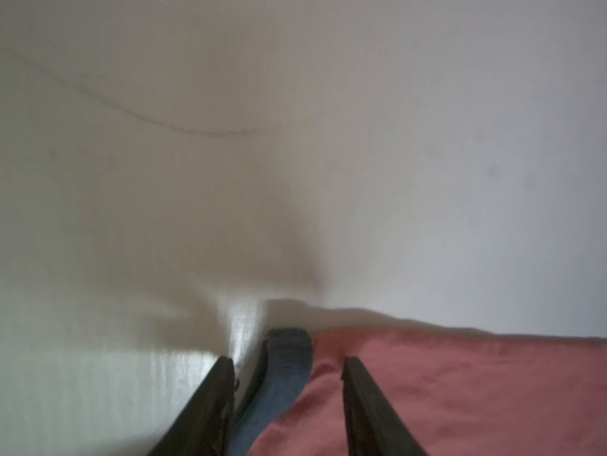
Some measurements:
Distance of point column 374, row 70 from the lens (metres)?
0.090 metres
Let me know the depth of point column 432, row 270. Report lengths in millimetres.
120 millimetres
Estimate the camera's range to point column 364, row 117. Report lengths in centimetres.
9.3 centimetres
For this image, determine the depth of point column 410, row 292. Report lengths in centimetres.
12.0 centimetres
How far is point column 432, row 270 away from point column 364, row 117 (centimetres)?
7.1 centimetres
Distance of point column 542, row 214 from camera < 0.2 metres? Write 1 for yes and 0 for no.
1
